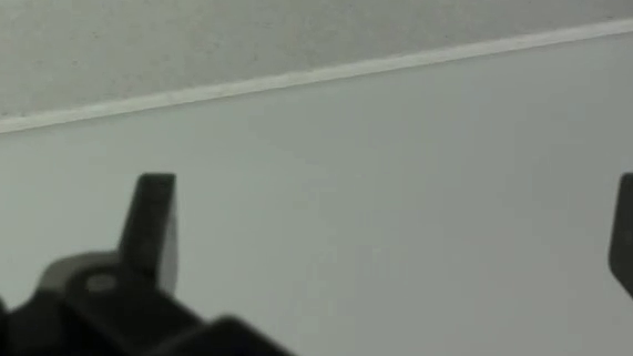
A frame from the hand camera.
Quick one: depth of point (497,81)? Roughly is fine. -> 51 cm.
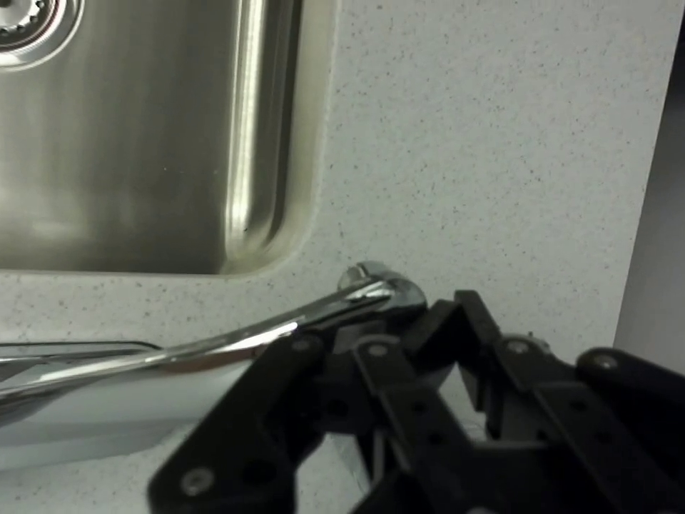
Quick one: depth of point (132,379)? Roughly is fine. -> 17 cm.
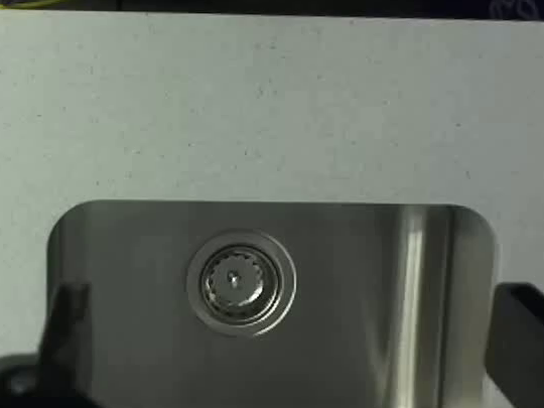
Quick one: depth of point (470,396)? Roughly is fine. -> 72 cm.
